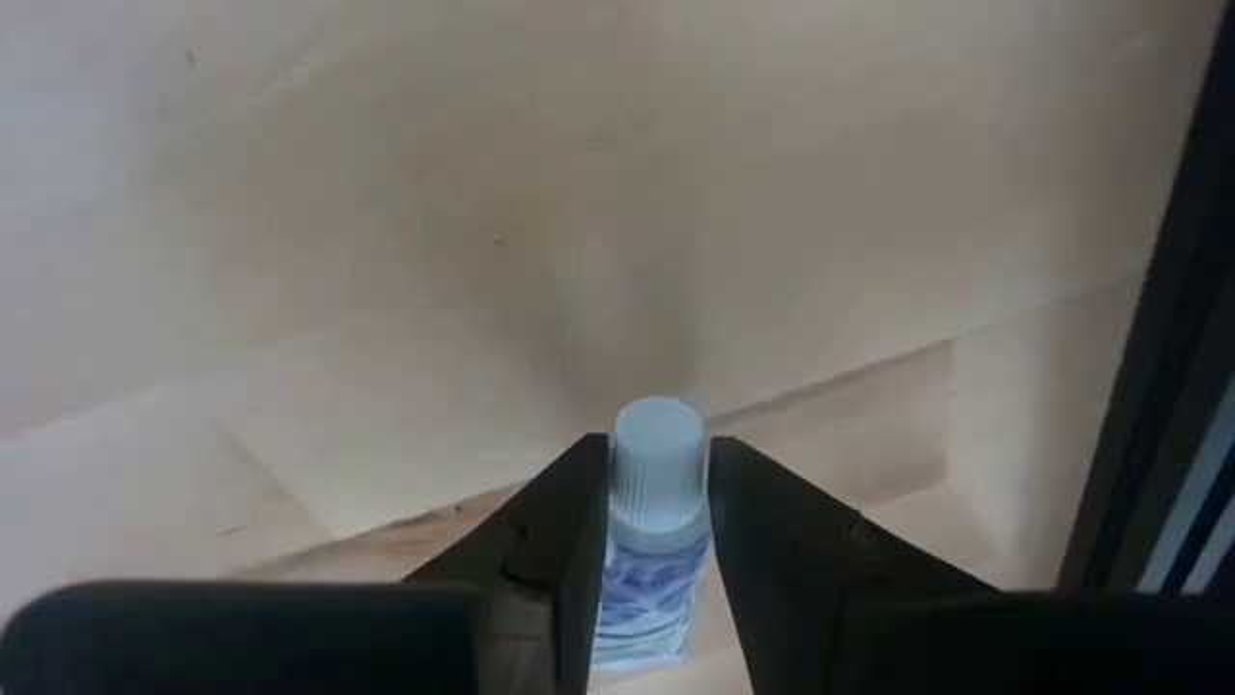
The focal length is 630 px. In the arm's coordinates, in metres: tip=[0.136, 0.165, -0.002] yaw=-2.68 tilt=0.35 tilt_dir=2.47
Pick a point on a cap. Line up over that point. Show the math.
Cap: at (658, 466)
Where the gripper would land: (673, 458)
Error right in the image ≈ -0.003 m
Error up in the image ≈ 0.000 m
Image right, in the arm's axes = (cos(yaw), sin(yaw)) = (cos(-2.68), sin(-2.68)) = (-0.895, -0.445)
Image up, in the arm's axes = (-sin(yaw), cos(yaw)) = (0.445, -0.895)
Move = error right * image right + error up * image up = -0.003 * (-0.895, -0.445) + 0.000 * (0.445, -0.895) = (0.003, 0.001) m
New position = tip + move = (0.136, 0.165) + (0.003, 0.001) = (0.139, 0.166) m
Distance to move = sqrt(0.003^2 + 0.001^2) = 0.003 m
Lined up before the move (within 0.02 m)? 0.003 < 0.02, so yes
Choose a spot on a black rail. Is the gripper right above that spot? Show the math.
Black rail: at (1158, 387)
Where the gripper would land: (673, 458)
Error right in the image ≈ 0.113 m
Error up in the image ≈ -0.008 m (as if seen from straight overhead; perspective puts the point's pixel above the landing spot)
Image right, in the arm's axes = (cos(yaw), sin(yaw)) = (cos(-2.68), sin(-2.68)) = (-0.895, -0.445)
Image up, in the arm's axes = (-sin(yaw), cos(yaw)) = (0.445, -0.895)
Move = error right * image right + error up * image up = 0.113 * (-0.895, -0.445) + (-0.008) * (0.445, -0.895) = (-0.105, -0.043) m
New position = tip + move = (0.136, 0.165) + (-0.105, -0.043) = (0.031, 0.122) m
Distance to move = sqrt((-0.105)^2 + (-0.043)^2) = 0.113 m
Lined up (within 0.02 m)? 0.113 >= 0.02, so no
